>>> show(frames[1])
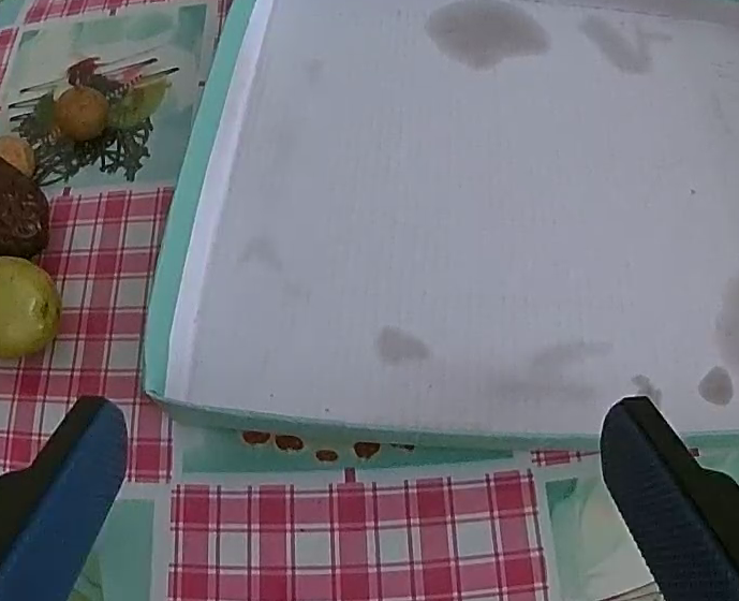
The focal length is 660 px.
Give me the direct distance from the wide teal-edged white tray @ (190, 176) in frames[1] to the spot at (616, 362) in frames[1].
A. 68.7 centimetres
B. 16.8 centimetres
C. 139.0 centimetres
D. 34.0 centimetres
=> B
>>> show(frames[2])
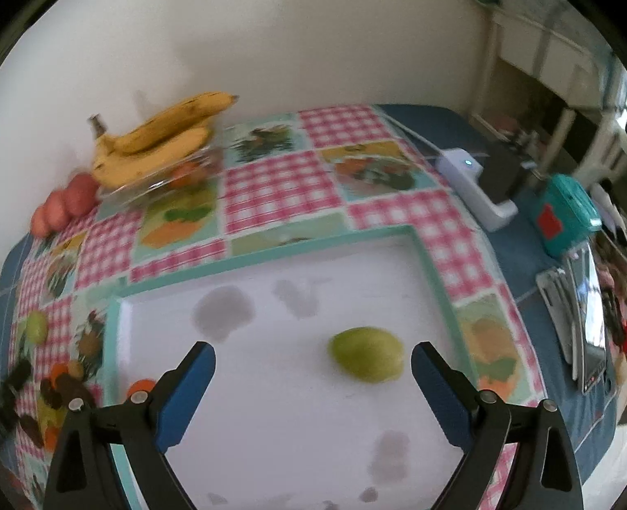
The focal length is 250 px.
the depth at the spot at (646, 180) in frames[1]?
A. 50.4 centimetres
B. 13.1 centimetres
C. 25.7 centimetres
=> C
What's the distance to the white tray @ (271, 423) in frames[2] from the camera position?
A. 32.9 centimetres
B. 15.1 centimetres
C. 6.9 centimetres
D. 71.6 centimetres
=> B
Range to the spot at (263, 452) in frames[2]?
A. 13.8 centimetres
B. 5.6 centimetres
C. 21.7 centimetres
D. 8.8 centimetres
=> A
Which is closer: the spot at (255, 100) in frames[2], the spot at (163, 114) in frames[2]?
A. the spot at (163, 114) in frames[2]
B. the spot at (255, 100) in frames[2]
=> A
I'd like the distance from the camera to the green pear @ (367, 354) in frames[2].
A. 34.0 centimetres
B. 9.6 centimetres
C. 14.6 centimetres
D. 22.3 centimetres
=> C
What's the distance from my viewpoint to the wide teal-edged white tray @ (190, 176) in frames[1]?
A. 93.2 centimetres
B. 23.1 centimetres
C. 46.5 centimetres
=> B
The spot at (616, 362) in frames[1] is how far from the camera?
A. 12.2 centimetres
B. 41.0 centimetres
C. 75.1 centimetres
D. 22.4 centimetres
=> D
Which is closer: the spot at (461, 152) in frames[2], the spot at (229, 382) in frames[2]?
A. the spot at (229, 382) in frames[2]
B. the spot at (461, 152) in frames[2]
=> A
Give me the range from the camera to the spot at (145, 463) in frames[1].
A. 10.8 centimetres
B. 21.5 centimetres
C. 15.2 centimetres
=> B
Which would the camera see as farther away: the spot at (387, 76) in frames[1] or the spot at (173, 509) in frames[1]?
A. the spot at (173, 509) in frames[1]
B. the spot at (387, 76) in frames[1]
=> B
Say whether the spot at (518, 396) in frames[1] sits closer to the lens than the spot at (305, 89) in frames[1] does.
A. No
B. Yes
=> B
